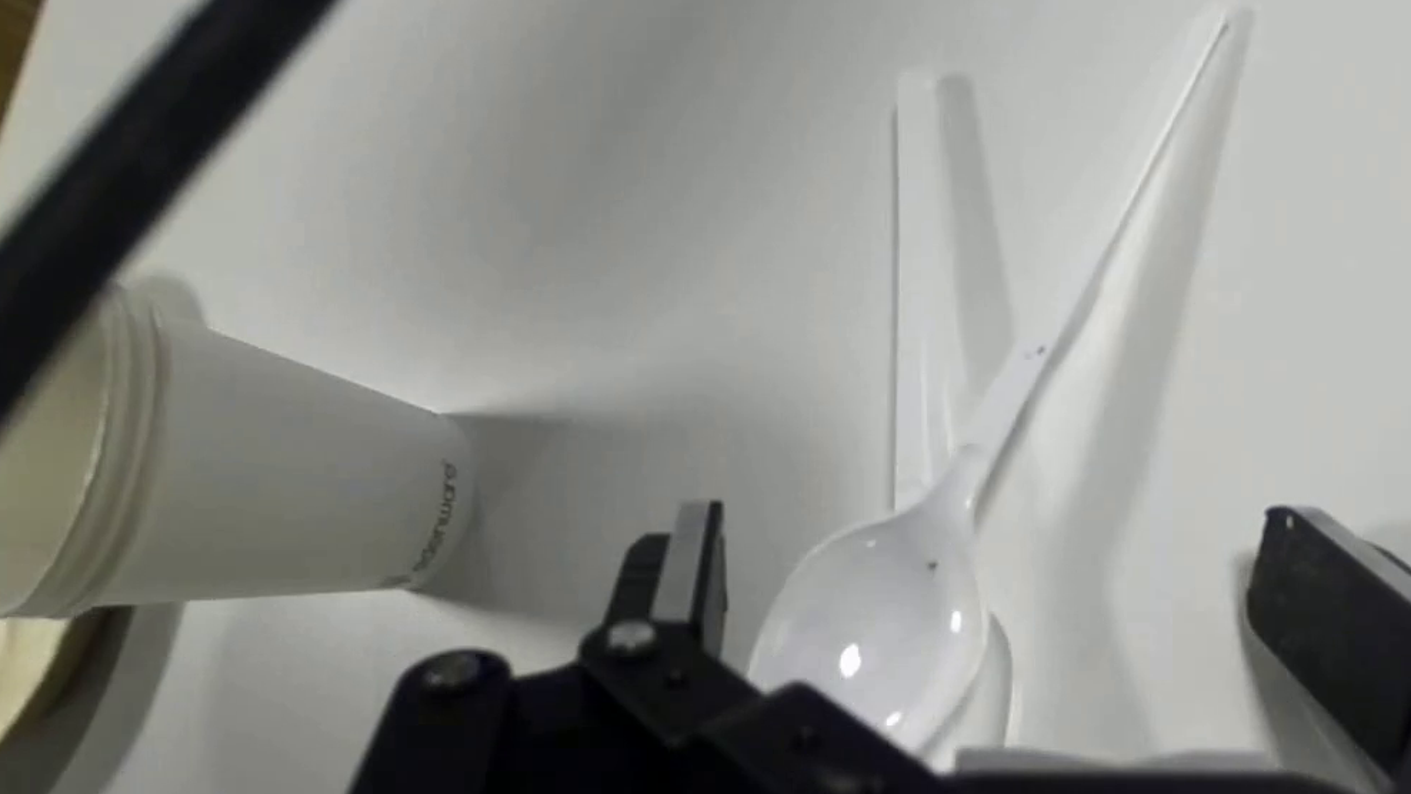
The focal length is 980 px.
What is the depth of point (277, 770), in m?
0.315
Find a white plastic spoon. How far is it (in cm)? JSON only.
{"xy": [873, 626], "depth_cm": 18.1}
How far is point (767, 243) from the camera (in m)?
0.240
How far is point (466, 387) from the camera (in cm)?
30.0
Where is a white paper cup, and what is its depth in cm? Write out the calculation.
Location: (200, 471)
Edge pixels: (204, 327), (227, 597)
Apparent size = √((227 - 204)² + (597 - 327)²) = 271 px
Actual size ≈ 6.5 cm
Depth = focal length × actual size / apparent size = 980 × 6.5 / 271 = 23.5 cm
